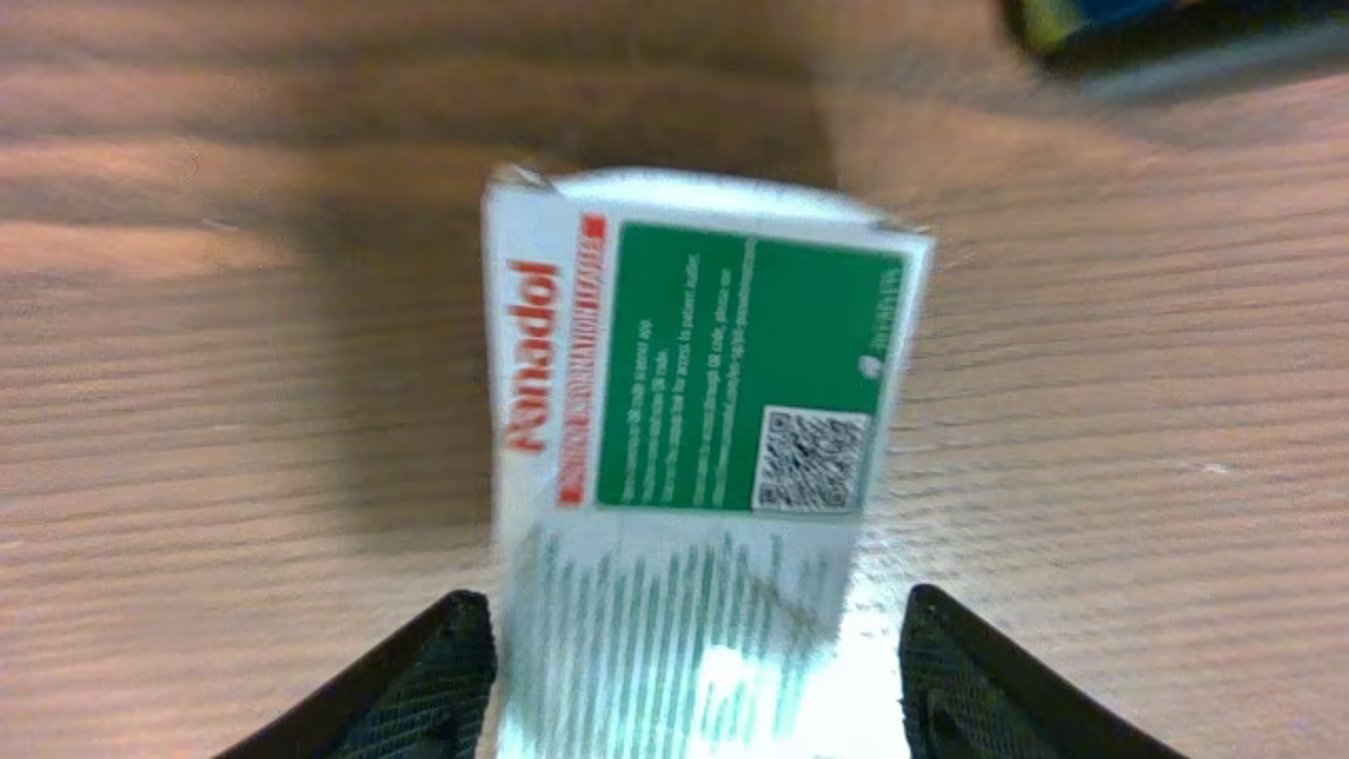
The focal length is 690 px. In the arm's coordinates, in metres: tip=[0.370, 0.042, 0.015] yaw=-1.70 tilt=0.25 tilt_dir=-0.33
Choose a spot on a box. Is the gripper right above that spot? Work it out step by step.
Box: pixel (705, 296)
Going straight down, the gripper lands at: (677, 625)
Offset right in the picture: about 0.002 m
Offset up in the picture: about 0.046 m
Picture right, in the arm's axes = (cos(yaw), sin(yaw)) = (cos(-1.70), sin(-1.70)) = (-0.129, -0.992)
Picture up, in the arm's axes = (-sin(yaw), cos(yaw)) = (0.992, -0.129)
Move = offset right * picture right + offset up * picture up = 0.002 * (-0.129, -0.992) + 0.046 * (0.992, -0.129) = (0.045, -0.008) m
Goal = tip + move = (0.370, 0.042) + (0.045, -0.008) = (0.415, 0.034) m
Length of the move = sqrt(0.045^2 + (-0.008)^2) = 0.046 m
Lined up (within 0.02 m)? 0.046 >= 0.02, so no
